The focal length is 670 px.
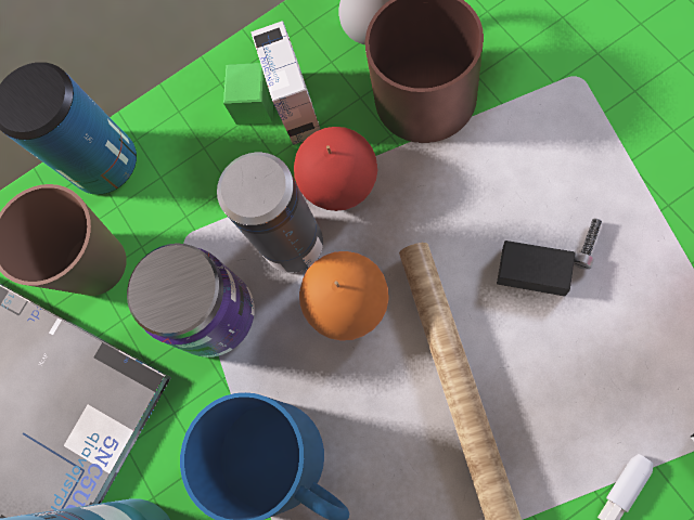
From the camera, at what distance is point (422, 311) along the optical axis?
1.739ft

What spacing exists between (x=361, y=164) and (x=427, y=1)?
0.143m

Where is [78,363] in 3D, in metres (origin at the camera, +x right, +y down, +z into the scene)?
(-0.224, 0.086, 0.562)

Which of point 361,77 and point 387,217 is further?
point 361,77

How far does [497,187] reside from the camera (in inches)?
22.52

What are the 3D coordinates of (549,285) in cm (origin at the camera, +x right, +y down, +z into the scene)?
(15.7, 2.0, 52.2)

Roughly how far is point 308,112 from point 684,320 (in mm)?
342

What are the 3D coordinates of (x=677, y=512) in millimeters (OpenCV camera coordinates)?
(239, 183, 488)

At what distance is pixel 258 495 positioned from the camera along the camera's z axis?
524 millimetres

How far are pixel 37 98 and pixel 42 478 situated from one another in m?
0.299

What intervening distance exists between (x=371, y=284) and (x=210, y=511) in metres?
0.193

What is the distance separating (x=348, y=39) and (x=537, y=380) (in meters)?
0.351

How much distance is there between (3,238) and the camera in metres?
0.531

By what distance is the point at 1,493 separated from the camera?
54.0 centimetres

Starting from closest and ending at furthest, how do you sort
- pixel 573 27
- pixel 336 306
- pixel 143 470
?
pixel 336 306 → pixel 143 470 → pixel 573 27

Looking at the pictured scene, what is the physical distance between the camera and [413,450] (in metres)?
0.523

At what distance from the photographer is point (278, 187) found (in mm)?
451

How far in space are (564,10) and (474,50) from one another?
121 mm

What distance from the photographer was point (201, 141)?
62.2 cm

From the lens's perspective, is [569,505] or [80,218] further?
[80,218]

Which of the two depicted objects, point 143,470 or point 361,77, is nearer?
point 143,470

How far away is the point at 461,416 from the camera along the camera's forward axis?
1.647 ft

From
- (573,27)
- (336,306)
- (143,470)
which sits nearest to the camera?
(336,306)
